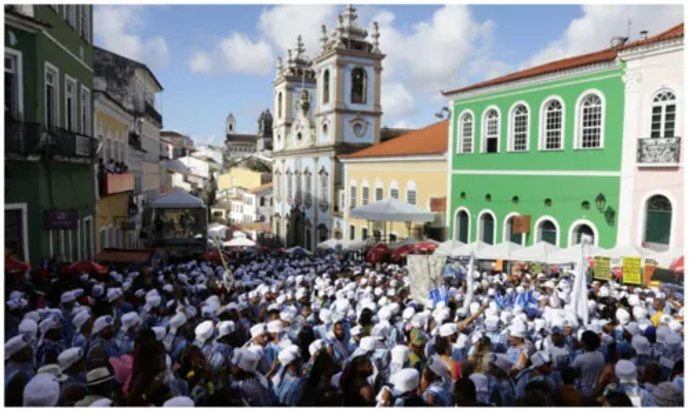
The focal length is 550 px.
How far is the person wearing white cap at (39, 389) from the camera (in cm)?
442.2
